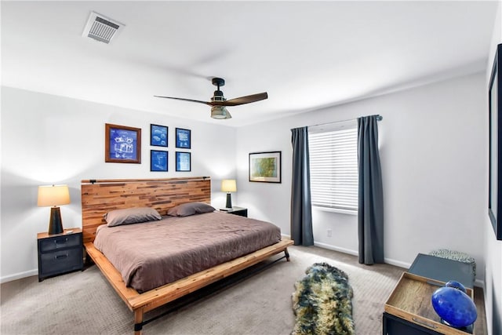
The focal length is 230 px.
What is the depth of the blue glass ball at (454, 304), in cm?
117.8
